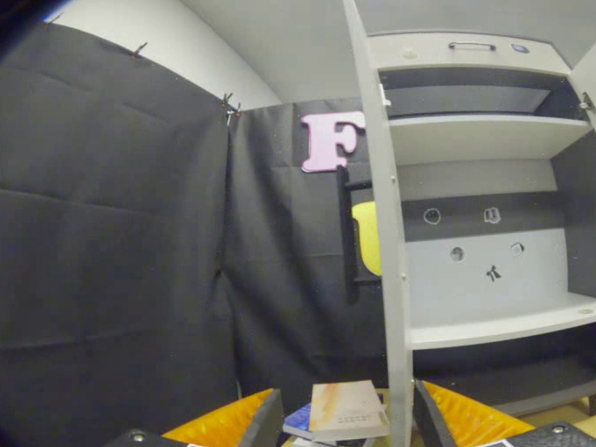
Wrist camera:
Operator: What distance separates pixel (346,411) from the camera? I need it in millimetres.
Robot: 504
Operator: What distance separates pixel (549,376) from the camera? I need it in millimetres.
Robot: 347
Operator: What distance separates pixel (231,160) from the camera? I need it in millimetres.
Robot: 1223
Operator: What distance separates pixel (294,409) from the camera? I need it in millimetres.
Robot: 938
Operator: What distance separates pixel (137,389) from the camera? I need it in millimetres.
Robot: 574
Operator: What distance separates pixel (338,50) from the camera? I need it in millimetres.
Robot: 2117
